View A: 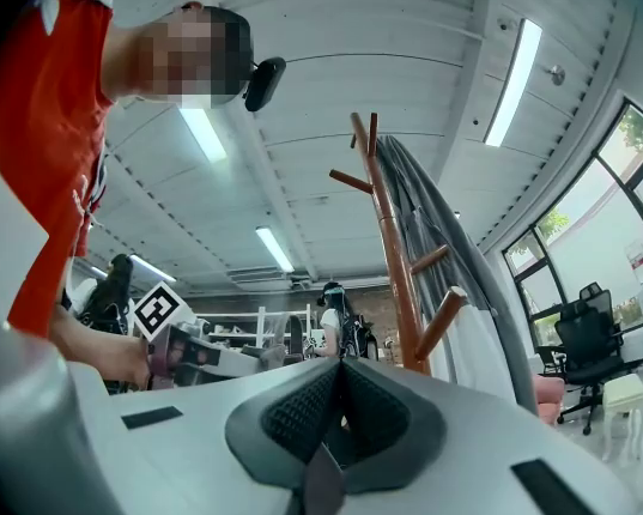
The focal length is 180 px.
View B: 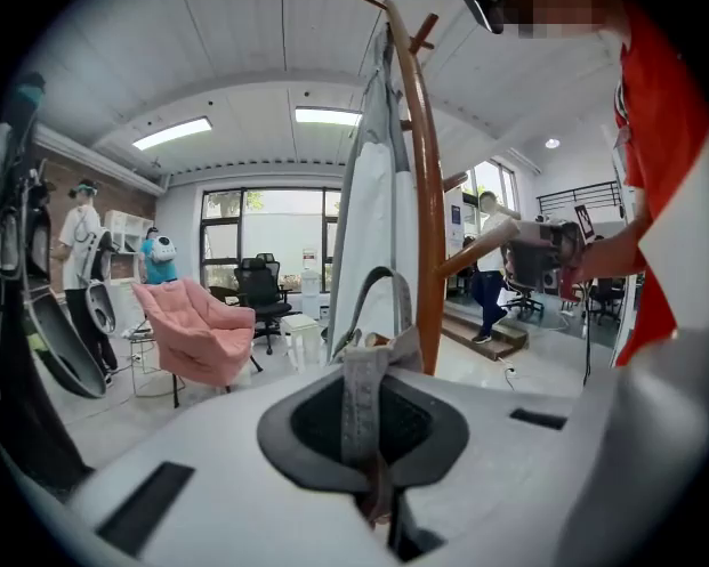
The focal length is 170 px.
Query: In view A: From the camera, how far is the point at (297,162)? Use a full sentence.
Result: The camera sees the point at (297,162) at a depth of 1.90 metres.
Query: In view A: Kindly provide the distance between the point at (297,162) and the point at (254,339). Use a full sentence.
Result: A string stretched from the point at (297,162) to the point at (254,339) would measure 3.20 metres.
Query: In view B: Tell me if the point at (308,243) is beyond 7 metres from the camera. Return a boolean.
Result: false
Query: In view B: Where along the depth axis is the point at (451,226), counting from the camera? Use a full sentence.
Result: The z-distance from the camera to the point at (451,226) is 3.92 metres.
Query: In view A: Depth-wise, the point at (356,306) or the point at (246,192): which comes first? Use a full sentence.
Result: Of the point at (356,306) and the point at (246,192), the camera is closer to the point at (246,192).
